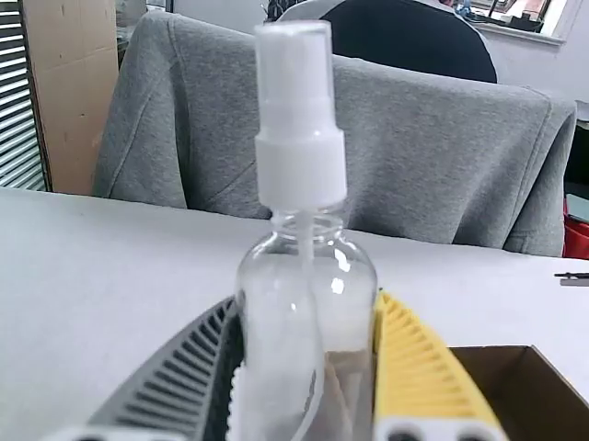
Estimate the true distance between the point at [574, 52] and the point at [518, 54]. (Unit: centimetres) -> 22.0 cm
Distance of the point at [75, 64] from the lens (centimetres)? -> 87.5 cm
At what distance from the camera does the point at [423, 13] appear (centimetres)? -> 63.2 cm
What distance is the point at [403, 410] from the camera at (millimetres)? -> 80 mm
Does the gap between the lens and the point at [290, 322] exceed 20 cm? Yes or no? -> no
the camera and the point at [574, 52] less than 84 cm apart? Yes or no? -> no
